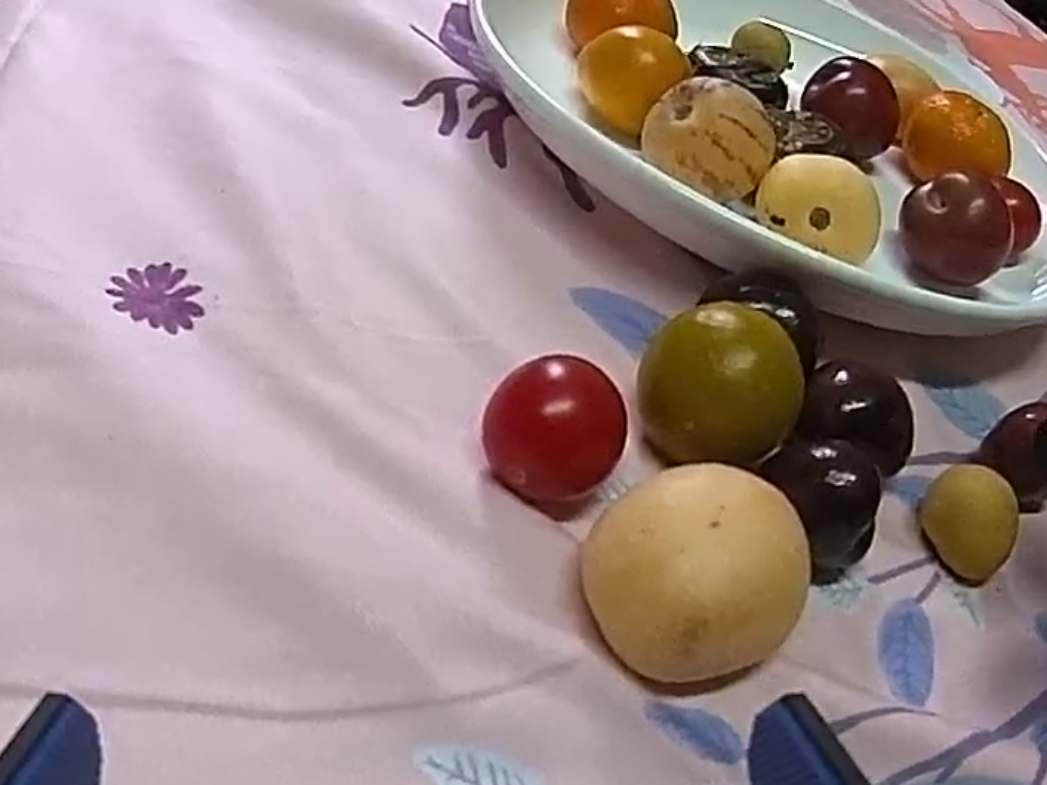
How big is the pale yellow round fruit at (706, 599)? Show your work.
Real size ≈ 4.1 cm
Edges: (663, 471), (731, 674)
Size in pixels = sqrt((731 - 663)^2 + (674 - 471)^2) = 214 px
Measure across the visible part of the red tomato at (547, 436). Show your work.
Real size ≈ 3.2 cm
Edges: (506, 486), (602, 372)
Size in pixels = sqrt((602 - 506)^2 + (486 - 372)^2) = 149 px
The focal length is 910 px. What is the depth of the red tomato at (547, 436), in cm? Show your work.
Depth = focal length * real size / size in pixels = 910 * 3.2 / 149 = 19.5 cm
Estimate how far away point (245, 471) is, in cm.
19.0
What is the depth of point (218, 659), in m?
0.162
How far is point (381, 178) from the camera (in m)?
0.270
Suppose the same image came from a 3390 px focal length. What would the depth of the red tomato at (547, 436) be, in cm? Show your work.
Depth = focal length * real size / size in pixels = 3390 * 3.2 / 149 = 72.8 cm
